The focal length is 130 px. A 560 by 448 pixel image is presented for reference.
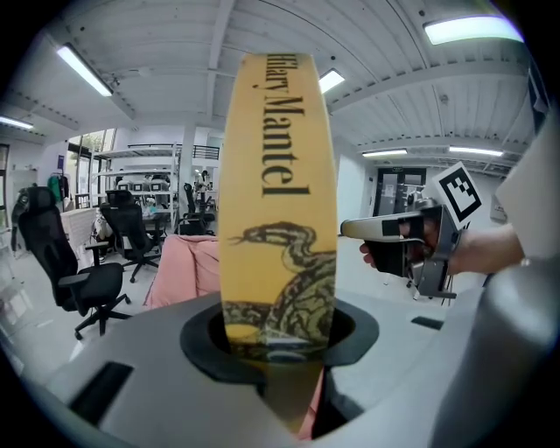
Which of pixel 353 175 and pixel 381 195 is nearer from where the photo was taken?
pixel 353 175

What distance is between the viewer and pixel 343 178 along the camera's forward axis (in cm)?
362.3

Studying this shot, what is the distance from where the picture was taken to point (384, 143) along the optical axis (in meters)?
2.813

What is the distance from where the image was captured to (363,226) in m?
0.149

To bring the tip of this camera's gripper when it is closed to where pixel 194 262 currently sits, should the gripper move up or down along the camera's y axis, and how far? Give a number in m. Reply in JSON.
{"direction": "down", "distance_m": 0.120}

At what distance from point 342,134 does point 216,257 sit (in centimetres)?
409.0

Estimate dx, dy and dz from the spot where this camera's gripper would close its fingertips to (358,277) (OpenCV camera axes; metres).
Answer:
(1.243, 0.829, 1.696)

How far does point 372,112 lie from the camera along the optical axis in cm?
182.6

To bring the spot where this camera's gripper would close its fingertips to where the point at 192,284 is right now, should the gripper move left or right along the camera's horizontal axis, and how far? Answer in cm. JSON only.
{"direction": "left", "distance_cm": 35.5}

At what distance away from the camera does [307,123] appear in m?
0.047

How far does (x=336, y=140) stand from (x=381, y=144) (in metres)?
1.337

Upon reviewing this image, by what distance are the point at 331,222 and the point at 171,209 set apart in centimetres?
288.9

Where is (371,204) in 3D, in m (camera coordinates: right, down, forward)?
(3.843, -0.725, 4.810)

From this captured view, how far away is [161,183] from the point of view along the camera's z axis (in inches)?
79.45

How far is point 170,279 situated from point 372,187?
20.354ft

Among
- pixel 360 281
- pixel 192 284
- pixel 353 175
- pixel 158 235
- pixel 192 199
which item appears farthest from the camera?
pixel 353 175

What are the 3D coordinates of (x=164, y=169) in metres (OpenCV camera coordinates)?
(-2.098, -0.971, 1.904)

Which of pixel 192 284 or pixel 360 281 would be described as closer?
pixel 192 284

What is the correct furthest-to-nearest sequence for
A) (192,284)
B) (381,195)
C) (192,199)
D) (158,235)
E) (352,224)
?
(381,195) > (192,199) > (158,235) > (192,284) > (352,224)

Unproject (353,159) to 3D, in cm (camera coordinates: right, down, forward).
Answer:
(238.0, -199.2, 368.6)

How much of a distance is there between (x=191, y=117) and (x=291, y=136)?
144.30 inches

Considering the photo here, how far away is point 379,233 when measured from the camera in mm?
134

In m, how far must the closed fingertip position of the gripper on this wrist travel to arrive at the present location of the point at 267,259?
0.076

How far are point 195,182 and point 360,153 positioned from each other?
567.3cm

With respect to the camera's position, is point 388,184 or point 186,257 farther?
point 388,184

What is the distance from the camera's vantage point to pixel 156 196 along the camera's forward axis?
2112 millimetres

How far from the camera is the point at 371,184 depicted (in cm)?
457.6
